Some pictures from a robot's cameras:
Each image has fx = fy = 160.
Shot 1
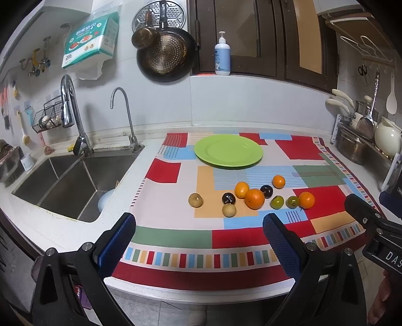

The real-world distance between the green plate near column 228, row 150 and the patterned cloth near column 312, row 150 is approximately 36.5 cm.
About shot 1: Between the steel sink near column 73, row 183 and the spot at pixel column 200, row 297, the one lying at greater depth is the steel sink near column 73, row 183.
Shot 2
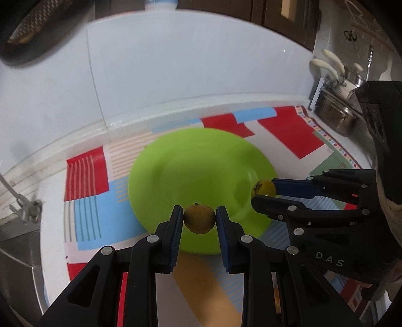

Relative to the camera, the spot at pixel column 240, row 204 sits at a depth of 20.0 cm.
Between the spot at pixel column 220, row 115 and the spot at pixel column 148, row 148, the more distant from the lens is the spot at pixel column 220, row 115.
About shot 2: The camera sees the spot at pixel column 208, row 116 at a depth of 32.3 cm.
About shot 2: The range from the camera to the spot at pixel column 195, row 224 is 11.2 cm.
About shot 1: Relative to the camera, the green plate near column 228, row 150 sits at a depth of 49.6 cm.
